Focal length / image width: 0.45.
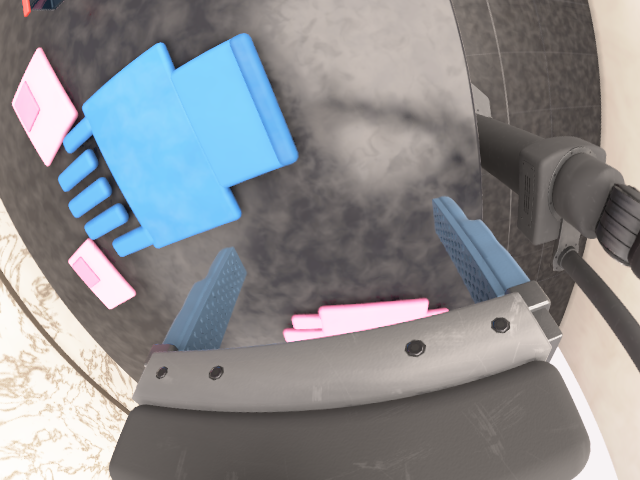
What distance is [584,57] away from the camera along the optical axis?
0.849 metres

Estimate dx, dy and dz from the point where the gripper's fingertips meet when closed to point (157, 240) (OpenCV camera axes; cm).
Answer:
(-33.2, 0.2, 36.0)

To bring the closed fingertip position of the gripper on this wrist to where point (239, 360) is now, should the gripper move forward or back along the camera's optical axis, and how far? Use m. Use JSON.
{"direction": "back", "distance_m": 0.085}

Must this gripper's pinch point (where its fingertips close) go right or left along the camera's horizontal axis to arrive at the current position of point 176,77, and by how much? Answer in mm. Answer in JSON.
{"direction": "left", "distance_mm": 228}

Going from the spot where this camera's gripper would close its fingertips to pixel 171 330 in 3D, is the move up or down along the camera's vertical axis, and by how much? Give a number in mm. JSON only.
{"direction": "down", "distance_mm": 39}

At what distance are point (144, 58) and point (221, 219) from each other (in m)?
0.313

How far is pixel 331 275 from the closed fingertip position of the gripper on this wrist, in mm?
417

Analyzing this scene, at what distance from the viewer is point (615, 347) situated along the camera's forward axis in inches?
43.77

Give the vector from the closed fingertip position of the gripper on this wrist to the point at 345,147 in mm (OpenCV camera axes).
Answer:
(33, -144, 279)

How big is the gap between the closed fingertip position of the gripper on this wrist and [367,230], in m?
0.364

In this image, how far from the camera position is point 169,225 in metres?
0.495

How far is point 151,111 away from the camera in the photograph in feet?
1.254

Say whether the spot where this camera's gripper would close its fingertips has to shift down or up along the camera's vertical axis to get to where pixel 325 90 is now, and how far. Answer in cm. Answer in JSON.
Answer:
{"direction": "up", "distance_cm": 22.1}

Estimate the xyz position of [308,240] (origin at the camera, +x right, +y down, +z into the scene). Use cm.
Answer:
(-2.1, 0.1, 52.5)

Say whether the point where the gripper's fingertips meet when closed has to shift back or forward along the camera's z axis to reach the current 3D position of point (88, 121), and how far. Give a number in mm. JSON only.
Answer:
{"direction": "forward", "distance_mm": 228}

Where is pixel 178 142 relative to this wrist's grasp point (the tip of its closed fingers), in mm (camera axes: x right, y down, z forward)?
(-237, -158, 257)

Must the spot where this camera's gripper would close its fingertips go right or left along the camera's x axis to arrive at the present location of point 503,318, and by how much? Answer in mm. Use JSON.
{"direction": "right", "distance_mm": 35}

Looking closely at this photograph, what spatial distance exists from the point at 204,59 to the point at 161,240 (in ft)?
1.144

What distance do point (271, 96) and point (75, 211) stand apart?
1.675 feet

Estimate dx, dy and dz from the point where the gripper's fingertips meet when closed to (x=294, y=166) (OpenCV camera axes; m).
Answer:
(-0.048, -0.118, 0.299)
